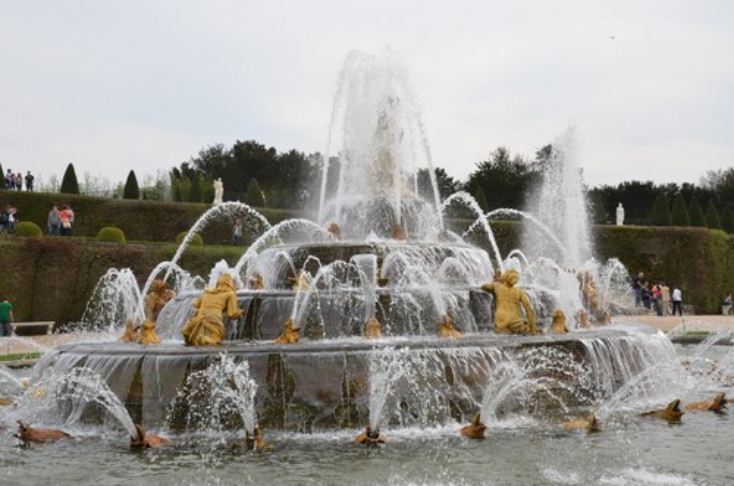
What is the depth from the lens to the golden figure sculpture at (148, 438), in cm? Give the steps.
Edges: (134, 425), (168, 444)
Real size across the view ≈ 36.4 cm
Size in the image = √((168 - 134)² + (444 - 425)²) = 39 px
Focal length ≈ 920 px
Depth = focal length · real size / size in the image = 920 · 36.4 / 39 = 858.7 cm
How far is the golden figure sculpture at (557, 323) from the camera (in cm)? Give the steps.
Edges: (558, 309), (558, 333)
Real size across the view ≈ 33.1 cm
Size in the image = 333 - 309 = 24 px
Depth = focal length · real size / size in the image = 920 · 33.1 / 24 = 1268.8 cm
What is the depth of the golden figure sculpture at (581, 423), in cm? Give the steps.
Edges: (563, 428), (598, 418)
Real size across the view ≈ 37.6 cm
Size in the image = √((598 - 563)² + (428 - 418)²) = 36 px
Depth = focal length · real size / size in the image = 920 · 37.6 / 36 = 960.9 cm
